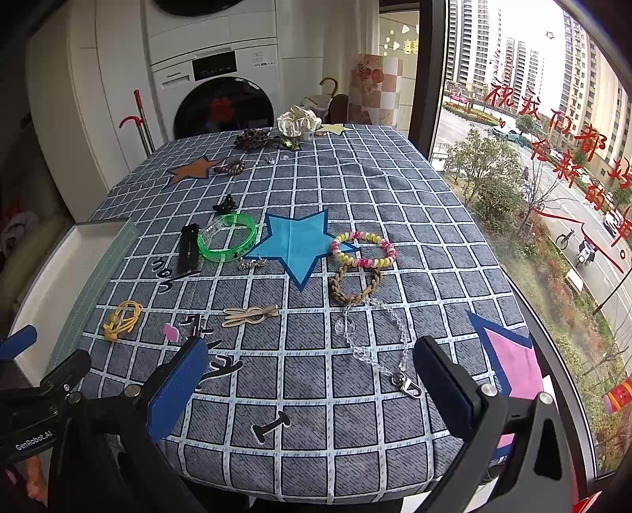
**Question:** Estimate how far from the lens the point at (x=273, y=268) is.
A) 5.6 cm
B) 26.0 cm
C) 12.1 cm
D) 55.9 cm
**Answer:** B

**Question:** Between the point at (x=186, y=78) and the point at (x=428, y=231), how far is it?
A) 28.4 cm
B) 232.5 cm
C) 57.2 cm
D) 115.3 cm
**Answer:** D

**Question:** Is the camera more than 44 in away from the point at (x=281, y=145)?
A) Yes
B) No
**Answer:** B

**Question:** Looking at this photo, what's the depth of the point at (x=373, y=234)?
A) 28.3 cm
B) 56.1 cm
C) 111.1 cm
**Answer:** A

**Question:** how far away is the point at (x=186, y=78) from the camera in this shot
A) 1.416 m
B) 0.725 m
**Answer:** B

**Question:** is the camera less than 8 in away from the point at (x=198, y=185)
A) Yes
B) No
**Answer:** B

